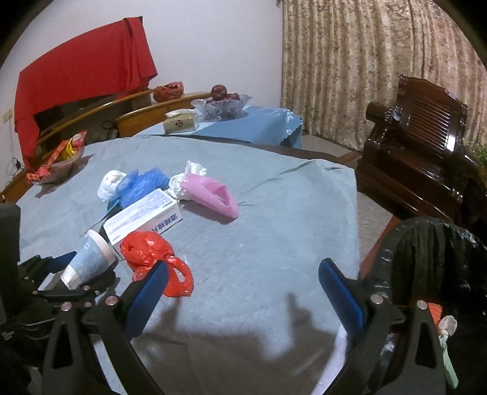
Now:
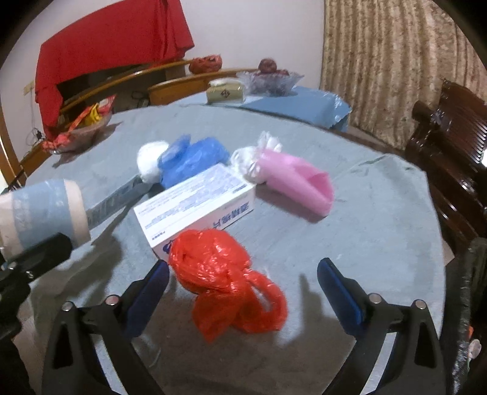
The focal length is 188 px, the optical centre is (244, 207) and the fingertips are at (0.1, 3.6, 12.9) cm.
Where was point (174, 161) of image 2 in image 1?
[127, 189]
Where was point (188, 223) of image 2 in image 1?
[134, 229]
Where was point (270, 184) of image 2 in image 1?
[194, 199]
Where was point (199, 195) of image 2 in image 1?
[142, 211]
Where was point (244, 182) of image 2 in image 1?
[171, 200]
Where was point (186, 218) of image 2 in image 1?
[133, 226]
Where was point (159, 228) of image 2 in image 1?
[117, 233]
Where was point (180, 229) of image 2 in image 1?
[129, 232]
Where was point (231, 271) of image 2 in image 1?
[155, 254]
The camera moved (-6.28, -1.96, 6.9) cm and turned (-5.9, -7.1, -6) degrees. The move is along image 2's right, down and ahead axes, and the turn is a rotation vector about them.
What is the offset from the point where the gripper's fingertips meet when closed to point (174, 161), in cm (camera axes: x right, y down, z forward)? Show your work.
In image 1: (127, 189)
Lens distortion: too large to triangulate
Depth ≈ 17.9 cm
Right of the camera ≈ -7.1 cm
Down from the camera ≈ -4.7 cm
From the fingertips = (right, down, depth) - fingertips = (-7.1, -4.7, 17.9) - (0.1, 3.6, 12.9) = (-7.2, -8.3, 5.0) cm
If I closed now, would that point be between the fingertips? no
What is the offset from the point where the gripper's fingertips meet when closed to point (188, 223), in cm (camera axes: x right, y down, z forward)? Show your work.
In image 1: (134, 229)
Lens distortion: too large to triangulate
Depth ≈ 13.9 cm
Right of the camera = (x - centre x) · depth / focal length = (188 - 244) · 13.9 / 188 = -4.1 cm
Down from the camera = (y - centre y) · depth / focal length = (223 - 207) · 13.9 / 188 = 1.2 cm
From the fingertips = (right, down, depth) - fingertips = (-4.1, 1.2, 13.9) - (0.1, 3.6, 12.9) = (-4.2, -2.4, 1.0) cm
If I closed now, would that point be between the fingertips? no
